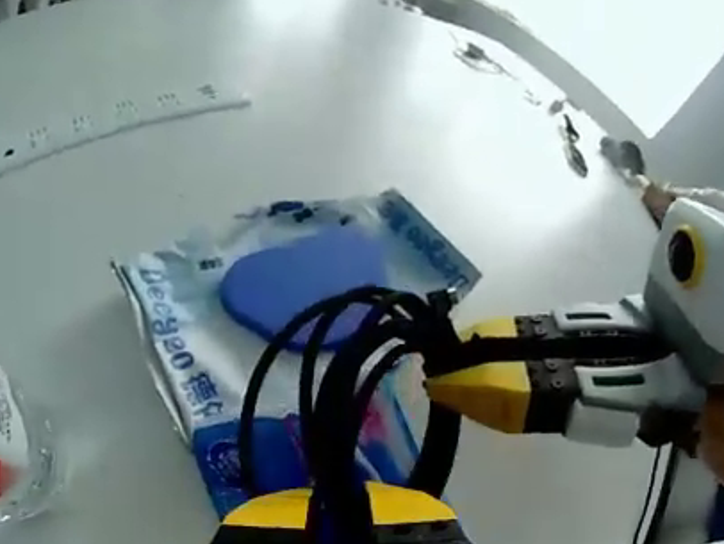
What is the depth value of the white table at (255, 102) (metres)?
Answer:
Its depth is about 0.338 m.
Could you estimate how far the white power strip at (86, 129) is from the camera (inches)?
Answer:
9.5 in, roughly.
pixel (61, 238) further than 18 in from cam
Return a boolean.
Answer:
false
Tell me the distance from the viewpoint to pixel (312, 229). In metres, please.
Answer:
Its depth is about 0.250 m.
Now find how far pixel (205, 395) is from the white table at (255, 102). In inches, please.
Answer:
About 11.5 in, straight-line.
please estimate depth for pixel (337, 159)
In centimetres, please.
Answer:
Maybe 32.4 cm.
